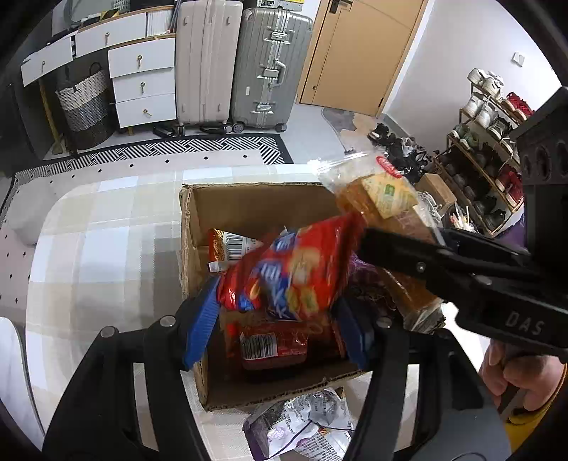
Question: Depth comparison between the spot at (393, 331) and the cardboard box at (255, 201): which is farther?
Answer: cardboard box at (255, 201)

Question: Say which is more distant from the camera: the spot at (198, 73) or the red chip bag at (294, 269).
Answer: spot at (198, 73)

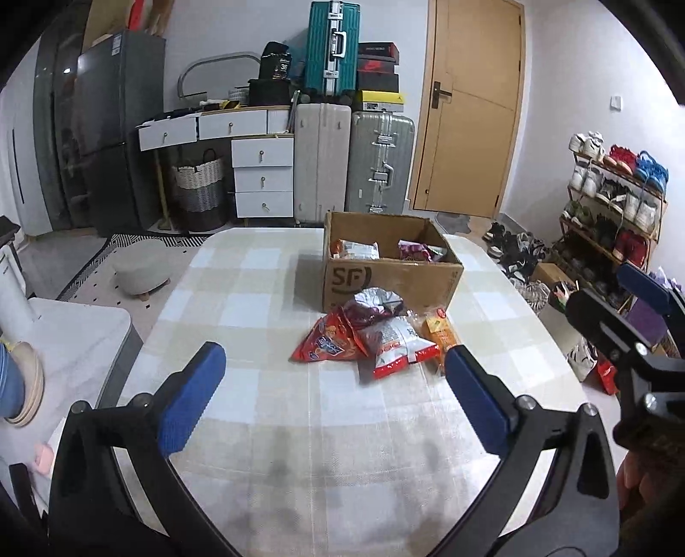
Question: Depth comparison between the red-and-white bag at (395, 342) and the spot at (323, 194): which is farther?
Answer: spot at (323, 194)

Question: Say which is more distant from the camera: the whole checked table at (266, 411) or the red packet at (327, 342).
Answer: red packet

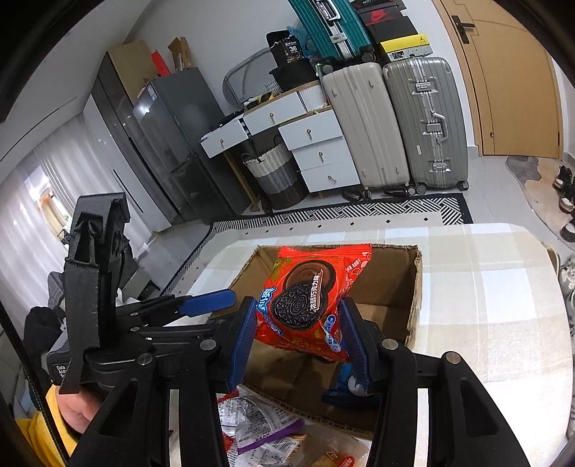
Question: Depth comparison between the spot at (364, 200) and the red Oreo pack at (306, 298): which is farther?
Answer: spot at (364, 200)

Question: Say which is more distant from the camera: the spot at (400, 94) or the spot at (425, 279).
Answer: spot at (400, 94)

